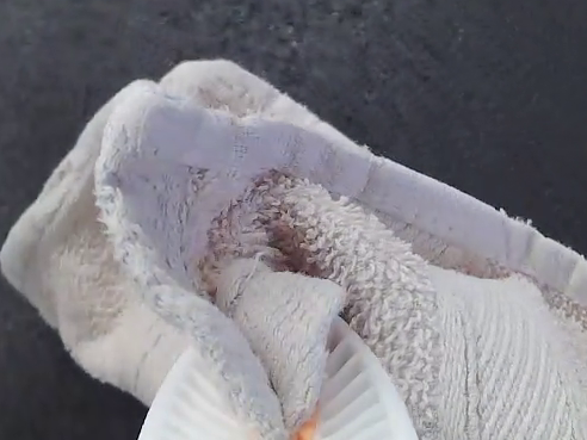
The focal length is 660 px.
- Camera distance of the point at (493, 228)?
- 16.4 cm
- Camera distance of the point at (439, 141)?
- 19.2 cm
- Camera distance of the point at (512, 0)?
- 19.5 cm
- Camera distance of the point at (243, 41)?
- 22.8 cm
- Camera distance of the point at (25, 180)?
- 25.0 cm
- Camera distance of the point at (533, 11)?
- 19.1 cm
